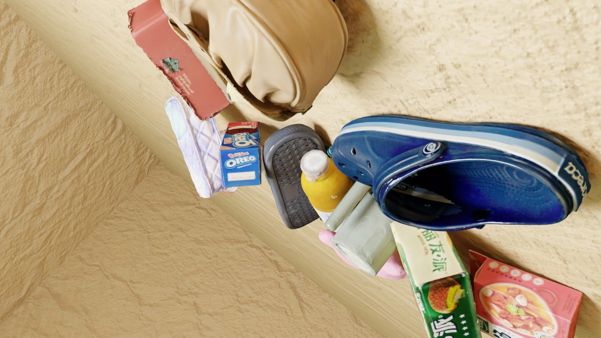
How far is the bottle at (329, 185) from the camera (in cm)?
63.1
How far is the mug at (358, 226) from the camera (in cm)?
60.1
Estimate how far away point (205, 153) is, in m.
0.758
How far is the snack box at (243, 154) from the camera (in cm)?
67.4
